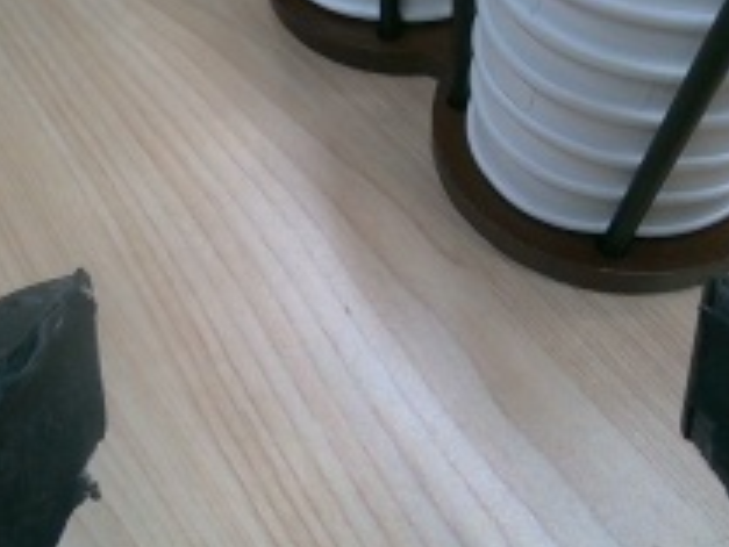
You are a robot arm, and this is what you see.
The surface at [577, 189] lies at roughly 19 centimeters from the camera.
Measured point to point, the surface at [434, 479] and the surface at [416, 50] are 13 centimeters apart.
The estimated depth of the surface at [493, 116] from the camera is 20 centimeters.
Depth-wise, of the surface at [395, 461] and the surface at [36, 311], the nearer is the surface at [36, 311].
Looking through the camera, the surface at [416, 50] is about 24 centimeters away.
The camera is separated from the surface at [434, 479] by 18 centimeters.
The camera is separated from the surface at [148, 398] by 20 centimeters.
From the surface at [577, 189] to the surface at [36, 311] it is 14 centimeters.
